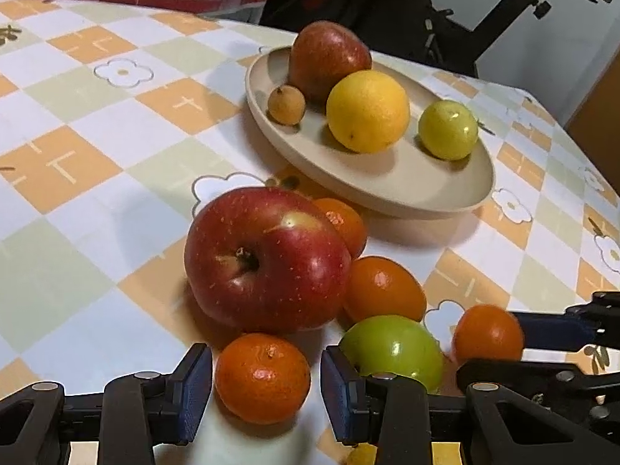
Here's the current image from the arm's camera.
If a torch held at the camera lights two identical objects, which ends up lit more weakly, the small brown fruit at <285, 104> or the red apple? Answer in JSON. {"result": "the small brown fruit"}
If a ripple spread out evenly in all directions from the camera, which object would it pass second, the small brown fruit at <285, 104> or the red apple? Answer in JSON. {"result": "the small brown fruit"}
